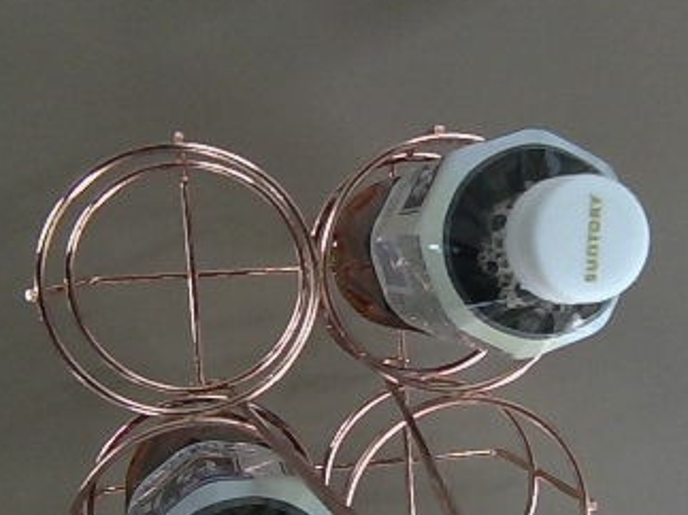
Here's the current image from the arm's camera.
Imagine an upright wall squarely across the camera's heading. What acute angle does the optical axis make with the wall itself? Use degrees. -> 8 degrees
